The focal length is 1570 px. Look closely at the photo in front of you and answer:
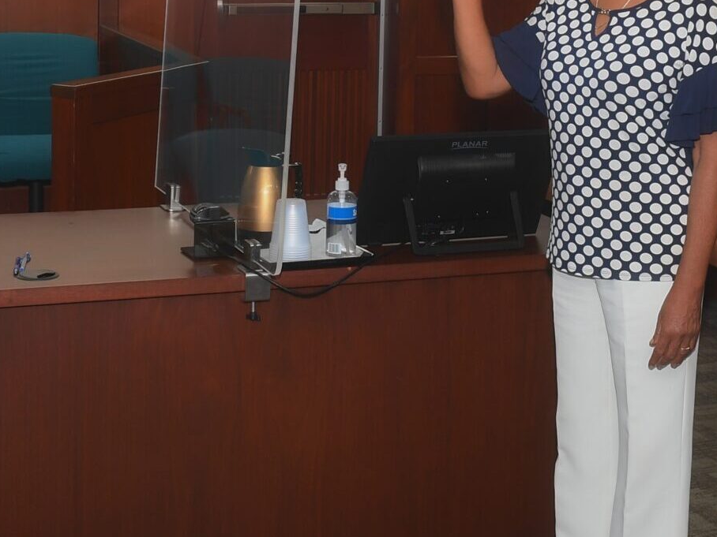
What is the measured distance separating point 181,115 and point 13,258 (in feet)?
1.78

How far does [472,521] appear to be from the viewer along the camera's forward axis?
12.7ft

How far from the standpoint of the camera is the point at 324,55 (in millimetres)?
7739

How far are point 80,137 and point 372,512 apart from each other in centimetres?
204

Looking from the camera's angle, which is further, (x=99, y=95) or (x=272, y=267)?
(x=99, y=95)

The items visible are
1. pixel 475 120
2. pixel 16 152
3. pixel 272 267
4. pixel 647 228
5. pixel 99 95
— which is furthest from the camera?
pixel 475 120

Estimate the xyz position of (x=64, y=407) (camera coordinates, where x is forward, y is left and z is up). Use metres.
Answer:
(3.46, 0.64, -0.30)

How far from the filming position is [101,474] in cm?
351

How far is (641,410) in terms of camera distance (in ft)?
9.91

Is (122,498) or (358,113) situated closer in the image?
(122,498)

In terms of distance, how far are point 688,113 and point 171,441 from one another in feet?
4.64

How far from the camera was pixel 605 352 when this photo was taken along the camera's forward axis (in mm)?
3081

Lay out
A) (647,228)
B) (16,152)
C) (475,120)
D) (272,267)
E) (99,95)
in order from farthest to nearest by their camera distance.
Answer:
(475,120), (16,152), (99,95), (272,267), (647,228)

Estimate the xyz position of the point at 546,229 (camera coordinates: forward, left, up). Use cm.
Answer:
(410, -49, 10)

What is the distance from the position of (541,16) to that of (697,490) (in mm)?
1956

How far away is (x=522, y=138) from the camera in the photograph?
365 cm

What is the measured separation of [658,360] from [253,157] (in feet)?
3.42

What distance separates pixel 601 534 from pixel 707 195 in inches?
30.5

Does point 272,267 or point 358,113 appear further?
point 358,113

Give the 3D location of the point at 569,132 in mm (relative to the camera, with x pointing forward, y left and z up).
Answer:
(3006, -407, 262)

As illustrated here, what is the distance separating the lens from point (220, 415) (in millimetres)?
3586

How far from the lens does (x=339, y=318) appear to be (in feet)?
11.9

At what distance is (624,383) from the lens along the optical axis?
3.02 metres
